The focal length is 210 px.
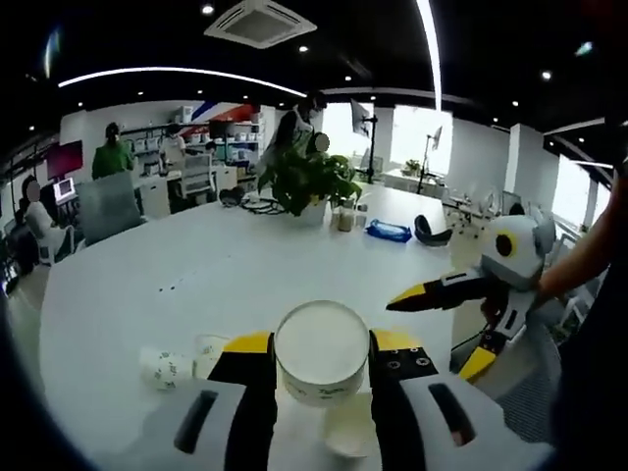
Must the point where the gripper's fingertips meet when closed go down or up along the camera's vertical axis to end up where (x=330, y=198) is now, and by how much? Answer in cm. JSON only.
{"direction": "up", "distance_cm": 19.3}

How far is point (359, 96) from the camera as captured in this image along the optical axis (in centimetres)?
500.6

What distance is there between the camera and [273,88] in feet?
16.529

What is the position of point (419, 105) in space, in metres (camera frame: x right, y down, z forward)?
(2.746, -3.540, 4.376)

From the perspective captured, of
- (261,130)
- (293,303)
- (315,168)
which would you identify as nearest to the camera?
(293,303)

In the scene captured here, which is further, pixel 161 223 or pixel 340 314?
pixel 161 223

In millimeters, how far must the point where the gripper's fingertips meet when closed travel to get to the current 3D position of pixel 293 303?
317

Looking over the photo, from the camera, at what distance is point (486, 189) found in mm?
3954

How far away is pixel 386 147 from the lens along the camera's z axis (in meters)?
5.252

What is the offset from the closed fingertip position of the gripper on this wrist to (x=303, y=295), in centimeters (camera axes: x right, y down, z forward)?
(-3.2, 8.5, 32.4)

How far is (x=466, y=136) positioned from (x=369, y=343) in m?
6.073

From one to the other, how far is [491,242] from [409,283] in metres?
0.371

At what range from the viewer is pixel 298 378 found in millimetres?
84

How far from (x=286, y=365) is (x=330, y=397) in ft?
0.111

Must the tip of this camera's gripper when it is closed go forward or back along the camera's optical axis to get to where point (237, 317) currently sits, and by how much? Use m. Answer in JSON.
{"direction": "forward", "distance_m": 0.243}

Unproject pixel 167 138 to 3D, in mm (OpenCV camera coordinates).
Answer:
(-2839, -1798, 2796)

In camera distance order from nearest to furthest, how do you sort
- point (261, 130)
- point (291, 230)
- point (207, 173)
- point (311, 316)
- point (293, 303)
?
point (311, 316)
point (293, 303)
point (291, 230)
point (207, 173)
point (261, 130)

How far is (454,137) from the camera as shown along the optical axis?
4.200 meters

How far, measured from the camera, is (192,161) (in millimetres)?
2360

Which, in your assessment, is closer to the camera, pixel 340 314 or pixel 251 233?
pixel 340 314

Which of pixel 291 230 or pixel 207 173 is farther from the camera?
pixel 207 173

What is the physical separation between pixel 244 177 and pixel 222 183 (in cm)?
241.3

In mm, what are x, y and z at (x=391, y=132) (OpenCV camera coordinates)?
(2017, -2859, 5073)

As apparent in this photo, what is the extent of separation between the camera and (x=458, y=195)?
4231mm

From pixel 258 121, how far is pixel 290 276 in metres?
6.376

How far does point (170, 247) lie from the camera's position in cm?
57.9

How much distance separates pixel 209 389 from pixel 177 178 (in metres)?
3.045
